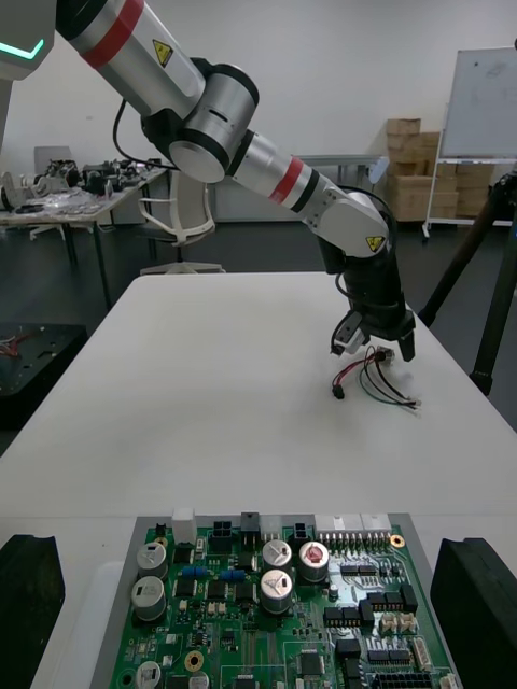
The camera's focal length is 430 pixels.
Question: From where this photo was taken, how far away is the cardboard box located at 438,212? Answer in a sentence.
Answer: The distance from the camera to the cardboard box located at 438,212 comes out to 450 cm.

